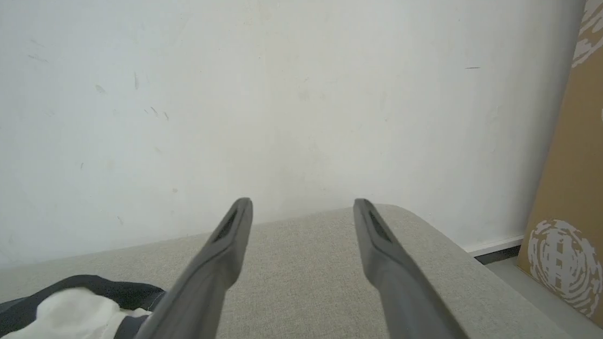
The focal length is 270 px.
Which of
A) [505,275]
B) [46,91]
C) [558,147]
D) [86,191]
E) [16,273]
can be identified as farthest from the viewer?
[505,275]

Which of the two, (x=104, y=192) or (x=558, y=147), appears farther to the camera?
(x=558, y=147)

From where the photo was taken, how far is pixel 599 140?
1.682ft

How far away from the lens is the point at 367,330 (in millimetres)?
258

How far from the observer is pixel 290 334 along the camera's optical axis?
25.9 cm

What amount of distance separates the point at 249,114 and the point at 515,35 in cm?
60.4

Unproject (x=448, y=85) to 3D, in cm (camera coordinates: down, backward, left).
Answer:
(-18.4, -57.9, -32.2)

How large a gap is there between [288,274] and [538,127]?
0.749m

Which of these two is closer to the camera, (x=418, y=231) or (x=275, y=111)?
(x=418, y=231)

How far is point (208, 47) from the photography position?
0.469 meters

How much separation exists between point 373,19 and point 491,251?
72.7 cm

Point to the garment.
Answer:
(67, 314)

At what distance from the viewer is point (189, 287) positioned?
72 millimetres

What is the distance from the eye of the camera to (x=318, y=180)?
0.605 m

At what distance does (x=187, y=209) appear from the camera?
572 mm

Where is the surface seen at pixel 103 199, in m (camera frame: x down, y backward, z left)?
(0.061, -0.531, 0.399)

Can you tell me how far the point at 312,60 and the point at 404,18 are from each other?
7.81 inches

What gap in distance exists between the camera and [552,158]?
24.06 inches
